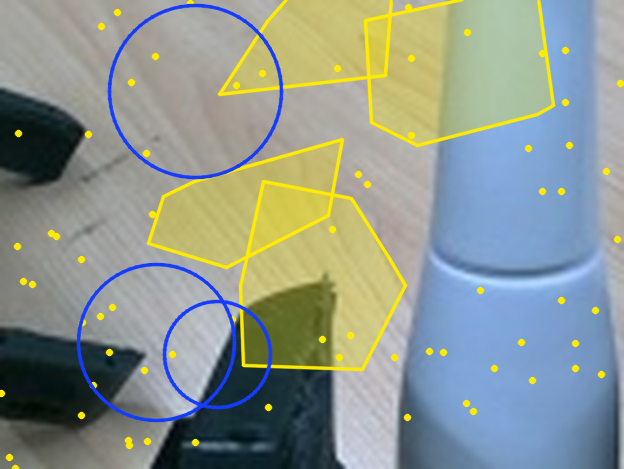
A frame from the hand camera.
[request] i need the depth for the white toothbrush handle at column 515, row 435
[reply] Roughly 8.1 cm.
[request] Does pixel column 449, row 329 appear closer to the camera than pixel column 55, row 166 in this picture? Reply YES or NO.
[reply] YES.
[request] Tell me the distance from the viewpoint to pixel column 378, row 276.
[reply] The camera is 26.9 cm from pixel column 378, row 276.
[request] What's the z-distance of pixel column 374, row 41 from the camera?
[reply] Approximately 33.8 cm.
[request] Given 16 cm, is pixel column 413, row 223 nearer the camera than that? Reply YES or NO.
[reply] NO.
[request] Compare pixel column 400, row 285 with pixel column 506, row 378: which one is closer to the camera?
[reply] Pixel column 506, row 378 is closer to the camera.
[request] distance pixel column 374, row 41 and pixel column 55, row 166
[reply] Just about 11.4 cm.
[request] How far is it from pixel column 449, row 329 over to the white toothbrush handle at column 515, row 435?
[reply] roughly 1.1 cm
